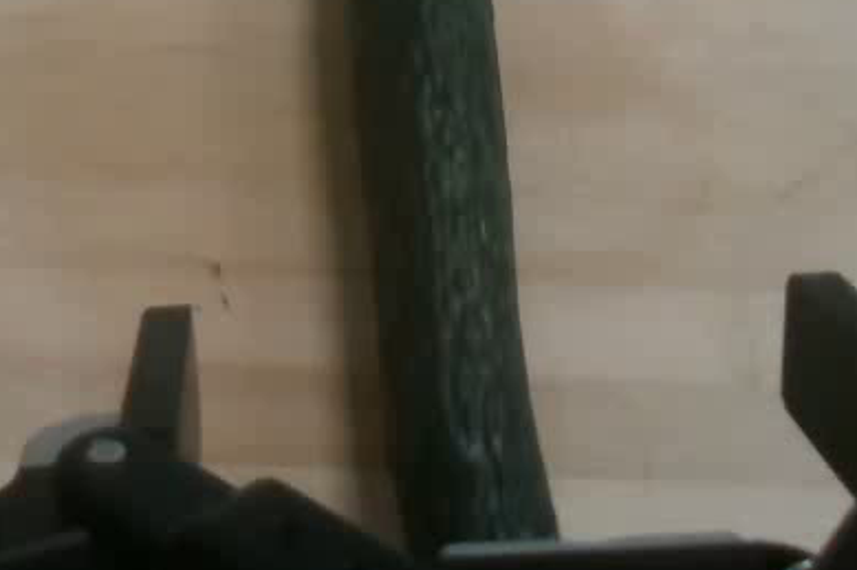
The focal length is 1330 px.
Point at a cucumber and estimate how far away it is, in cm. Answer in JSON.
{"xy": [465, 452], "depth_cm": 28.1}
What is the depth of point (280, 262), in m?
0.328
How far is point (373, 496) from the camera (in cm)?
31.0
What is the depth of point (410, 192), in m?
0.306
